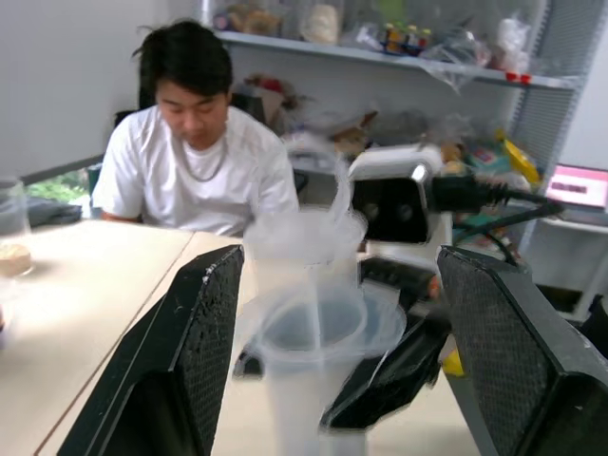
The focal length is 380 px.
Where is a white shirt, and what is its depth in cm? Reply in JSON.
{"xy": [153, 178], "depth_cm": 97.2}
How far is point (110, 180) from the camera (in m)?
0.987
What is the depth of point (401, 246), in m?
0.200
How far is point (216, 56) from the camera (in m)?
0.817
